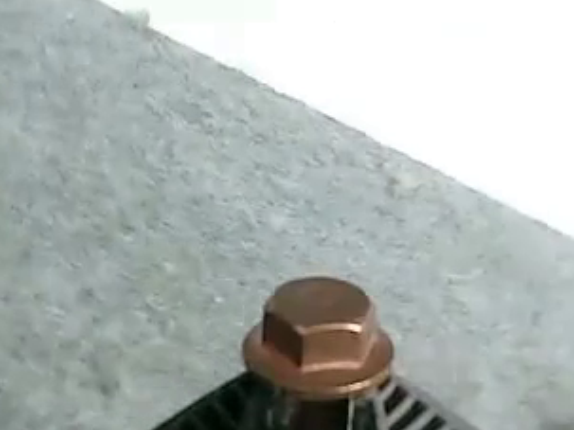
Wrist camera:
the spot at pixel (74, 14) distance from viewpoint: 43.0 cm
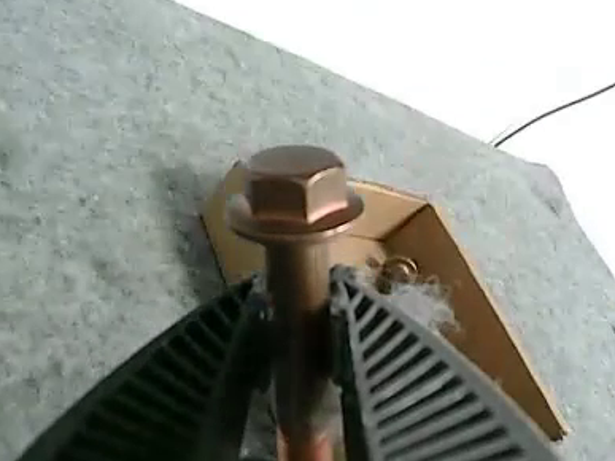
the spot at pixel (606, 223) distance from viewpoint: 94.8 cm
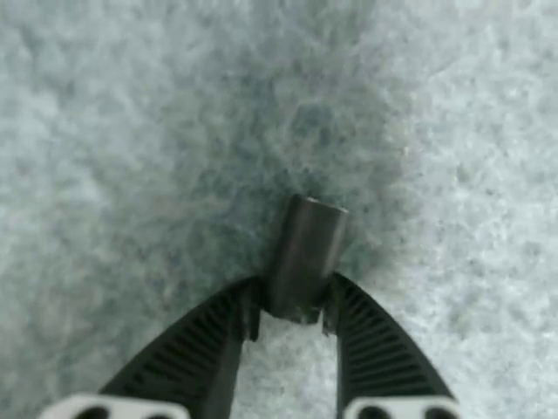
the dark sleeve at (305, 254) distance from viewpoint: 10.2 cm
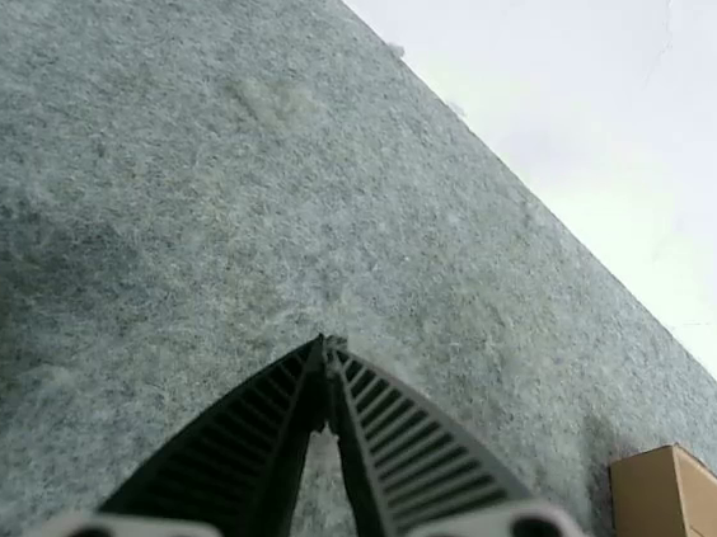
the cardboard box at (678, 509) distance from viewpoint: 29.5 cm
